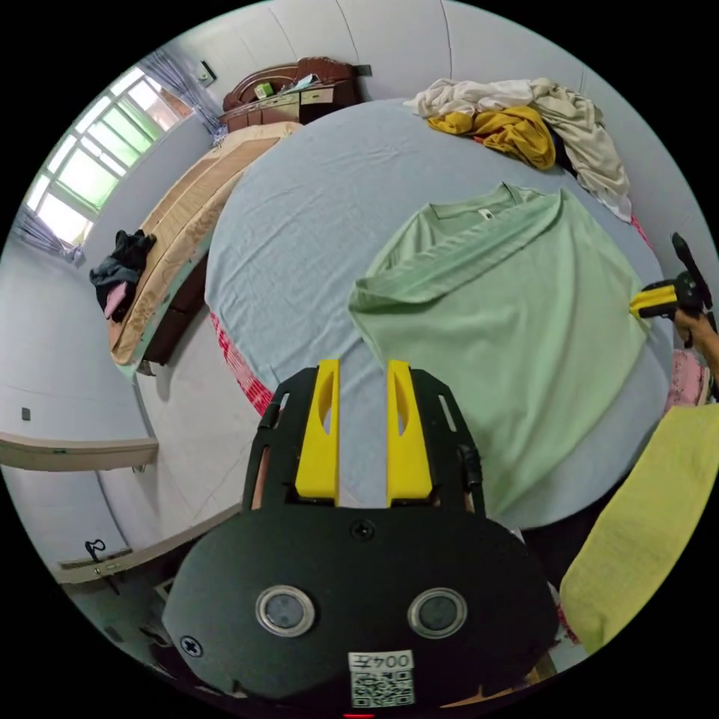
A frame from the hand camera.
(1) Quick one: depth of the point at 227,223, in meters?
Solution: 0.390
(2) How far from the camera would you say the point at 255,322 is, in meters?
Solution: 0.322
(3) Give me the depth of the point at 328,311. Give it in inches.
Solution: 11.8
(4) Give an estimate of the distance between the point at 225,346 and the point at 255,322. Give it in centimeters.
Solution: 7.7
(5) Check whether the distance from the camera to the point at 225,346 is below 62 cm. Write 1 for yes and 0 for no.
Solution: 1
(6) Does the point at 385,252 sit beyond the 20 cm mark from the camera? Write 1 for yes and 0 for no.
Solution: 1
